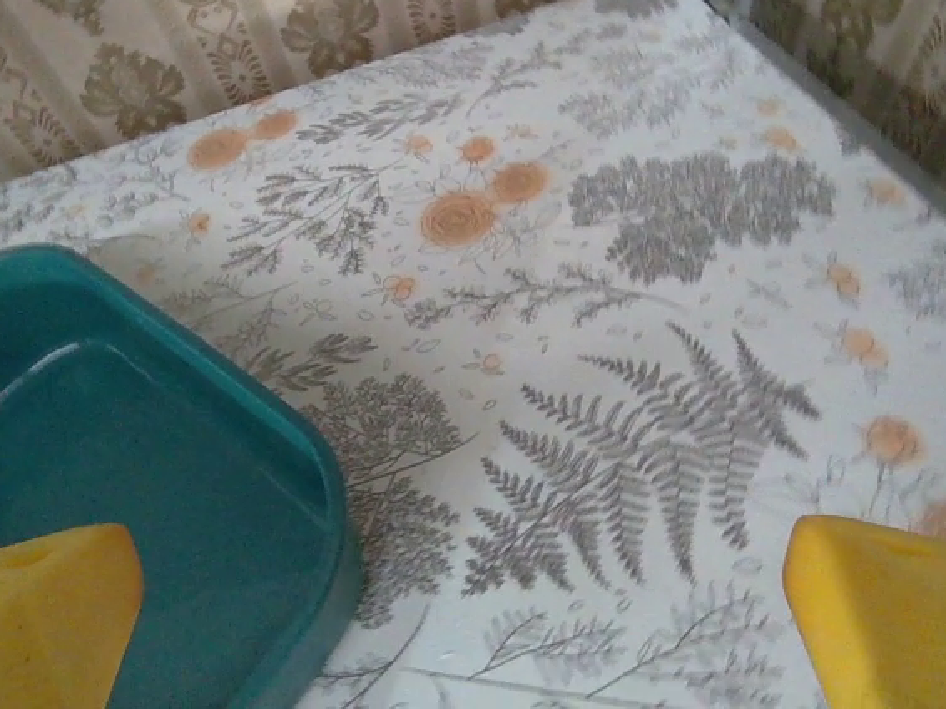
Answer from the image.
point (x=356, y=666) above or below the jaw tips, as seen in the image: below
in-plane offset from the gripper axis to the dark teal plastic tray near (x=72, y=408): 7.3 inches to the left, 4.2 inches down
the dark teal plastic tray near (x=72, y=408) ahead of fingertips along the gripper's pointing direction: 7.7 inches
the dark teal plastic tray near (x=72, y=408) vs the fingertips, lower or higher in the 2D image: higher
